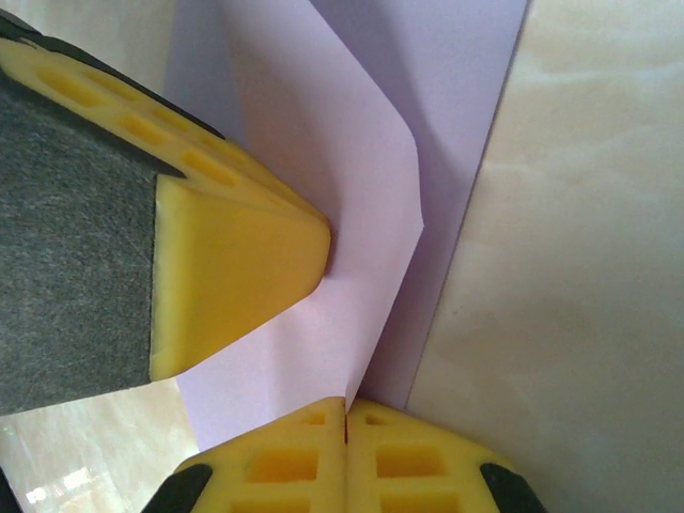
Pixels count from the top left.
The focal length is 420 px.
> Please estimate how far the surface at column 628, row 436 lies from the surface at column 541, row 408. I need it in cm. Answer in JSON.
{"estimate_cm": 1.2}
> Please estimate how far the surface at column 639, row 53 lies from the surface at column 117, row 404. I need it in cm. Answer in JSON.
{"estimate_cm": 19.4}
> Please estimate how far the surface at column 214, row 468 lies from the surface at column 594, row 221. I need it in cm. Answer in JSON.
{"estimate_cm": 6.7}
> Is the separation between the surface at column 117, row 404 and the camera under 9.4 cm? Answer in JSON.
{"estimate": false}
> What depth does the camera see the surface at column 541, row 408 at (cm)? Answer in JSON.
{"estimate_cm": 6.8}
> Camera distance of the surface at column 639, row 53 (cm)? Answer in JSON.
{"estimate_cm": 5.6}
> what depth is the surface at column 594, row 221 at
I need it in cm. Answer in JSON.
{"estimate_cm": 6.1}
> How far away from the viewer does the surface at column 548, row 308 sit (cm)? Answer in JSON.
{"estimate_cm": 6.6}
